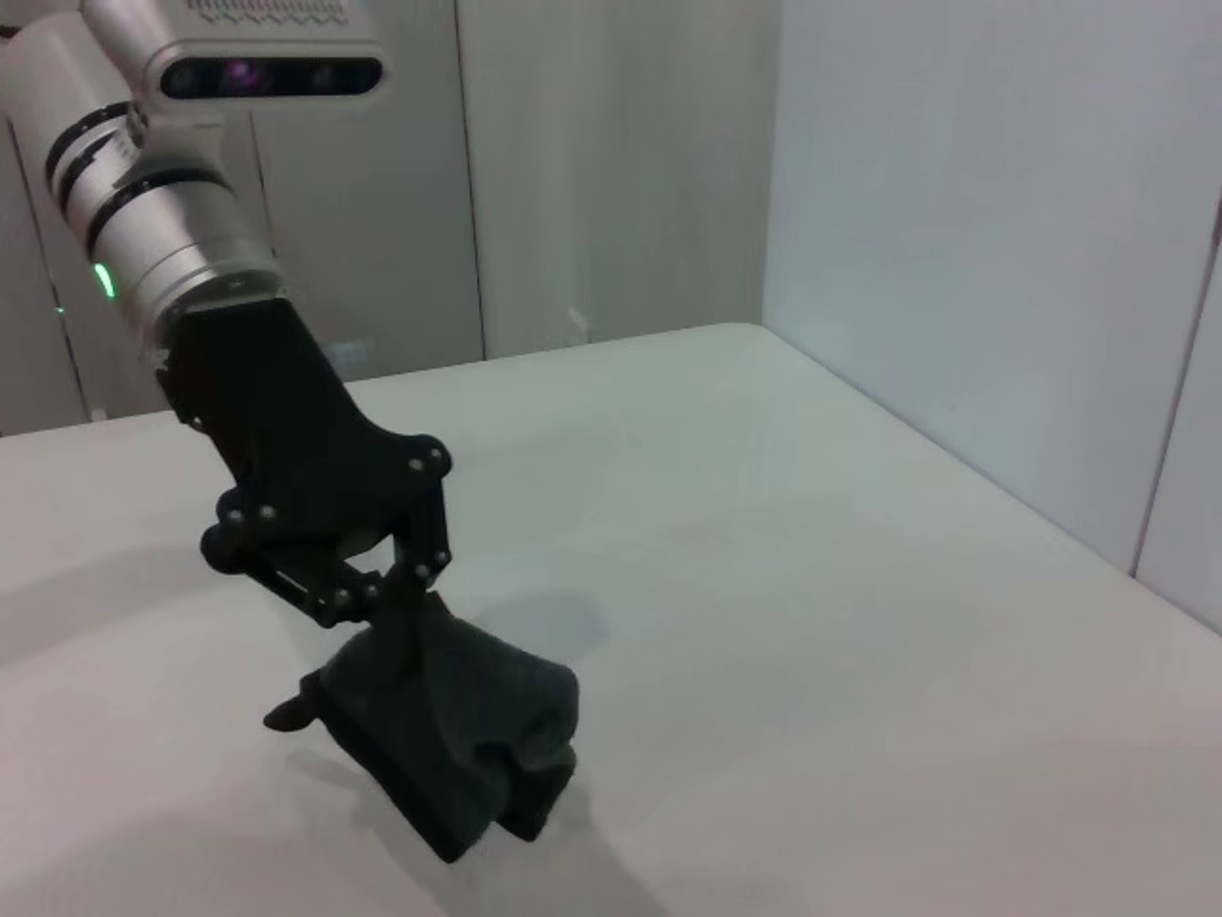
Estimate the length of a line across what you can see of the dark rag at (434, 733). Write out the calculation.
True span ~ 6.2 cm
Edges: (390, 793), (504, 642)
Span in pixels = sqrt((504 - 390)**2 + (793 - 642)**2) = 189 px
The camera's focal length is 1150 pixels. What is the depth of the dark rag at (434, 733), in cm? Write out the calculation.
Distance from the camera = focal length * true span / span in pixels = 1150 * 6.2 / 189 = 37.7 cm
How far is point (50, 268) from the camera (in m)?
1.742
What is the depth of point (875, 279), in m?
0.754
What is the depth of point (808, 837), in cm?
44.5
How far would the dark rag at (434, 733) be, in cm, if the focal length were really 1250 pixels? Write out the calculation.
Distance from the camera = focal length * true span / span in pixels = 1250 * 6.2 / 189 = 41.0 cm
